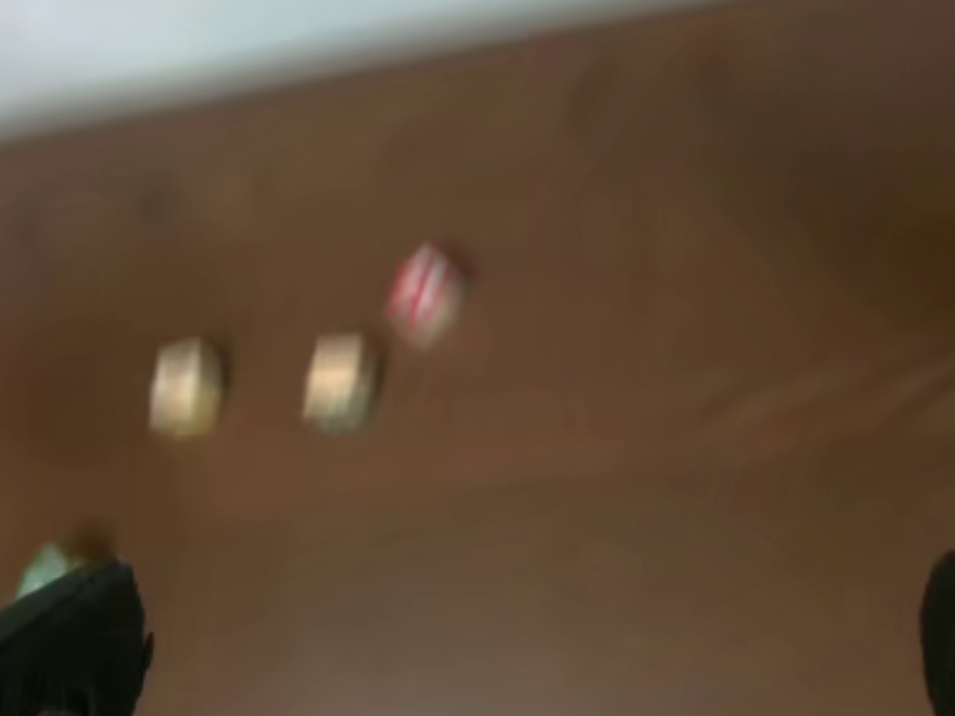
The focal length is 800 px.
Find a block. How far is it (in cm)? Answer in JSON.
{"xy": [186, 388], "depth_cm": 49.9}
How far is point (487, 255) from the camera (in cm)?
52.9
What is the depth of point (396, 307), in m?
0.527
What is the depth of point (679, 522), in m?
0.441
